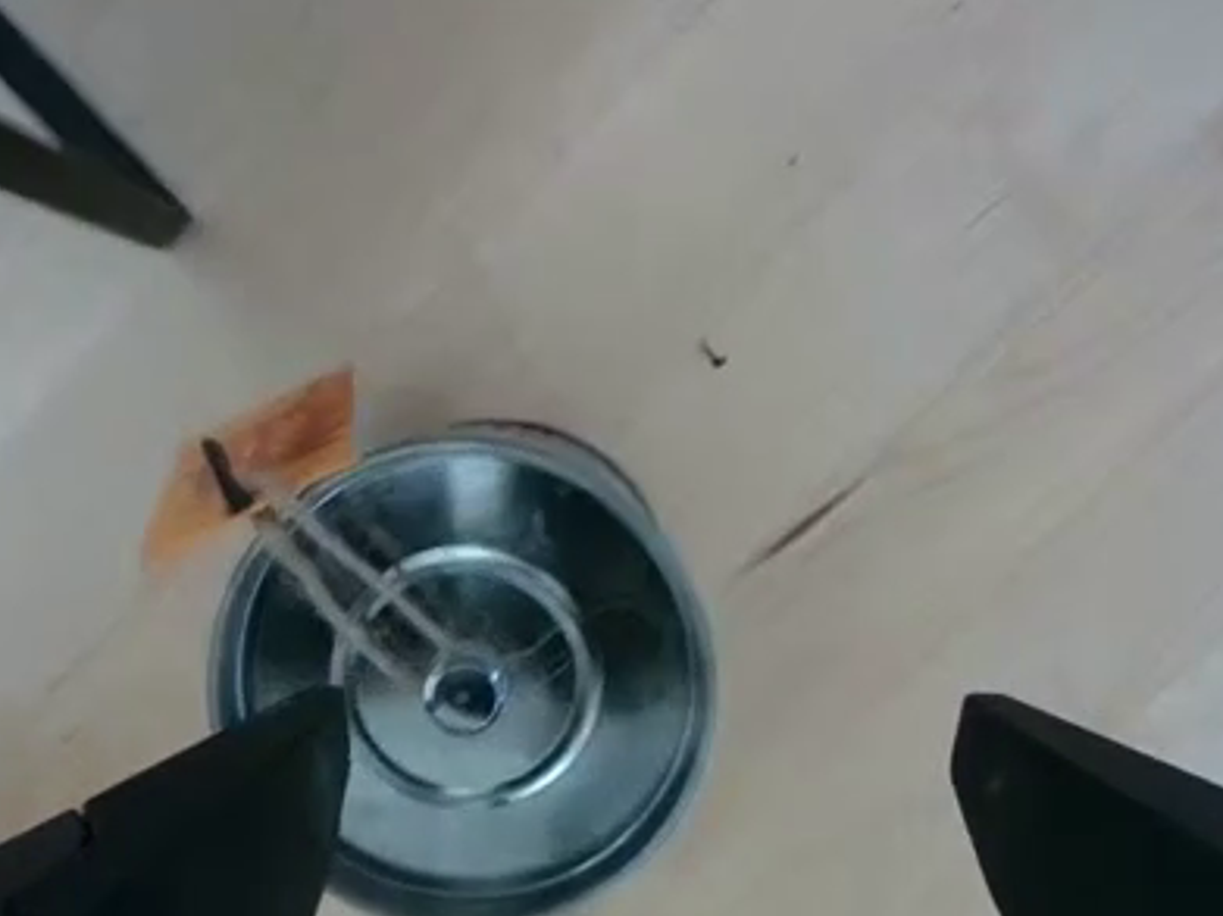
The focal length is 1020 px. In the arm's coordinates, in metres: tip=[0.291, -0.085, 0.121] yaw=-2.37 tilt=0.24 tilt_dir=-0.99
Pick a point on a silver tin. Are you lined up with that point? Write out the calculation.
Silver tin: pixel (455, 714)
Going straight down, the gripper lands at: (605, 643)
Gap right in the picture ≈ -0.024 m
Gap up in the picture ≈ -0.012 m
Picture right, in the arm's axes = (cos(yaw), sin(yaw)) = (cos(-2.37), sin(-2.37)) = (-0.717, -0.697)
Picture up, in the arm's axes = (-sin(yaw), cos(yaw)) = (0.697, -0.717)
Move = gap right · picture right + gap up · picture up = -0.024 · (-0.717, -0.697) + (-0.012) · (0.697, -0.717) = (0.009, 0.025) m
Target = tip + move = (0.291, -0.085) + (0.009, 0.025) = (0.300, -0.060) m
Length of the move = √(0.009² + 0.025²) = 0.027 m
Lined up (within 0.02 m)? 0.027 ≥ 0.02, so no
